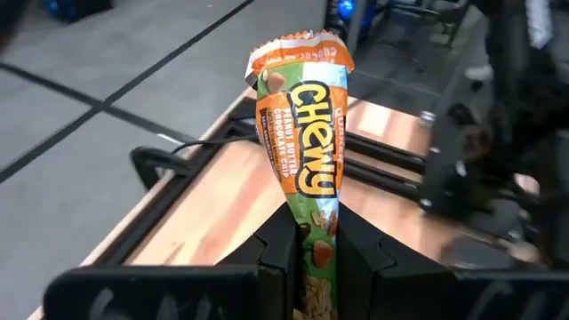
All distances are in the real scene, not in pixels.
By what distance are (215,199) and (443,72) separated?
6.195 feet

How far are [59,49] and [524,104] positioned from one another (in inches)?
124.18

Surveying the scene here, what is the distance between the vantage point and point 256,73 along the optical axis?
9.2 centimetres

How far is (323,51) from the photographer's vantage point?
87mm

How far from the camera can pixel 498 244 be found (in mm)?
357

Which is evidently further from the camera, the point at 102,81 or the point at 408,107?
the point at 102,81

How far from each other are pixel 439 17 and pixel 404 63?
3.005ft

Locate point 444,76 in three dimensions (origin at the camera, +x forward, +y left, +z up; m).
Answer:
(1.783, -0.987, 0.538)

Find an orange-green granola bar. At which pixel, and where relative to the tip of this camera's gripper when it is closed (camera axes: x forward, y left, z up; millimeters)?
[300, 133], offset (-25, 6, 28)

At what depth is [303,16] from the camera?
2910 mm

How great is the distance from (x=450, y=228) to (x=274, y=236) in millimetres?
385

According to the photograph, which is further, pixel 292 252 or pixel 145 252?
pixel 145 252

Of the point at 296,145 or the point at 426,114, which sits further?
the point at 426,114

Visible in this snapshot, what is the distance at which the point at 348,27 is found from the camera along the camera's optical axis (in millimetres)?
2041

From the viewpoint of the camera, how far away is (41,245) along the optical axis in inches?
50.61

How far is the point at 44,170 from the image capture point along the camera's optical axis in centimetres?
156.7

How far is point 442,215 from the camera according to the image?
0.37 meters

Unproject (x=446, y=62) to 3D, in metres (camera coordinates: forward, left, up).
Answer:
(1.899, -1.063, 0.668)
